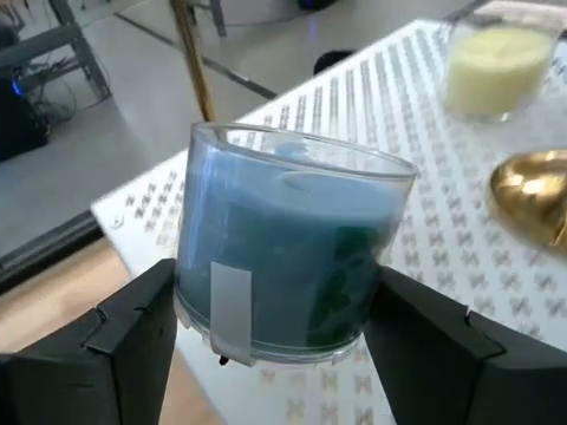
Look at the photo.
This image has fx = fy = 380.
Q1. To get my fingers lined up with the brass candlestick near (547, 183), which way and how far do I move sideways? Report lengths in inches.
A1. right by 5.0 in

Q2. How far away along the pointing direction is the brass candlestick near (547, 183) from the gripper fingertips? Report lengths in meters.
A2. 0.062 m

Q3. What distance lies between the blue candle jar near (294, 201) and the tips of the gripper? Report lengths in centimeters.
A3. 4.8 cm

